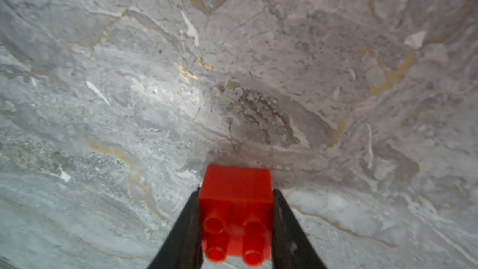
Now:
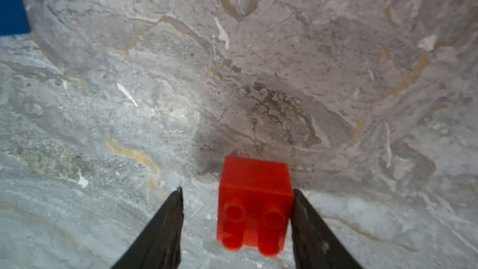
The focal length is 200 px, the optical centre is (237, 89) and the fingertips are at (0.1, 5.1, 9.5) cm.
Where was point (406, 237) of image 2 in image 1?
[387, 234]
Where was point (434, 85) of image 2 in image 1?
[421, 86]
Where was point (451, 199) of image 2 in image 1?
[433, 200]
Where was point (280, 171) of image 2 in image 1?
[260, 178]
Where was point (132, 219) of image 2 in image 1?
[116, 211]
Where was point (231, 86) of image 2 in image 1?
[203, 84]
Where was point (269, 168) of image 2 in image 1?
[249, 176]
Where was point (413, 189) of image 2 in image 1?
[395, 190]
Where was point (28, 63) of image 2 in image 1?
out of view
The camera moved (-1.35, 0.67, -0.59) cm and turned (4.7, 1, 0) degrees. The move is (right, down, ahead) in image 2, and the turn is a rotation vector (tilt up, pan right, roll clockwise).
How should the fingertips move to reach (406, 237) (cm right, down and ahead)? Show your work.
Same point in image 1: (387, 234)
Lens distortion: small
Corrected for the turn = (387, 234) rotated by (-4.7, -1, 0) degrees = (391, 258)
Parallax in y = 258 - 237 = 21 px
Pixels from centre = 258 - 89 = 169 px
Depth = (focal length * move down - pixels from centre * move ahead) / parallax = (200 * 0.67 - 169 * (-0.59)) / 21 = (134 - (-99.71)) / 21 = 233.71 / 21 = 11.1 cm
Right of the camera ≈ 9.5 cm
Down from the camera ≈ 7.7 cm
Offset = (right, down, depth) - fingertips = (9.5, 7.7, 11.1) - (0.1, 5.1, 9.5) = (9.4, 2.6, 1.6) cm
Would closing now pinch that exact spot? no
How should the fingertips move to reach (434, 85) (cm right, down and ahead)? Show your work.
Same point in image 1: (421, 86)
Lens distortion: small
Corrected for the turn = (421, 86) rotated by (-4.7, -1, 0) degrees = (415, 102)
Parallax in x = 415 - 434 = -19 px
Pixels from centre = 415 - 237 = 178 px
Depth = (focal length * move right - pixels from centre * move ahead) / parallax = (200 * (-1.35) - 178 * (-0.59)) / (-19) = (-270 - (-105.02)) / (-19) = -164.98 / (-19) = 8.7 cm
Right of the camera = (x - centre x) * depth / focal length = (434 - 237) * 8.7 / 200 = 8.6 cm
Down from the camera = (y - centre y) * depth / focal length = (85 - 89) * 8.7 / 200 = -0.2 cm
Offset = (right, down, depth) - fingertips = (8.6, -0.2, 8.7) - (0.1, 5.1, 9.5) = (8.5, -5.3, -0.8) cm
Would closing now pinch that exact spot? no
